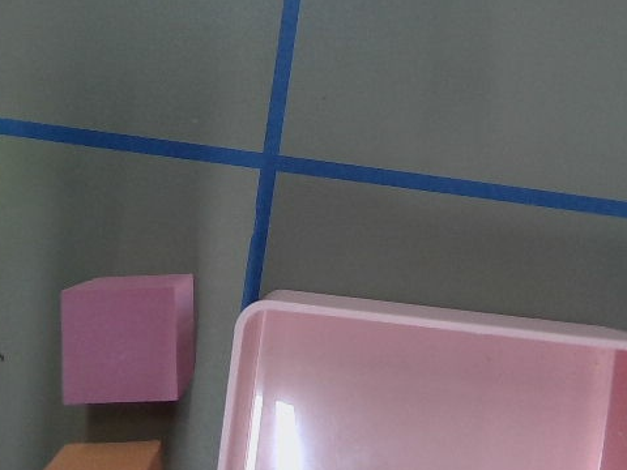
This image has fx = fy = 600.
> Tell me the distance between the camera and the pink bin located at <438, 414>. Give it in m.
0.391 meters
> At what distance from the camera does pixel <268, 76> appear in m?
0.374 meters
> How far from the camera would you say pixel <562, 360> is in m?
0.393 meters
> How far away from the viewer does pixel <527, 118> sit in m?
0.385 meters
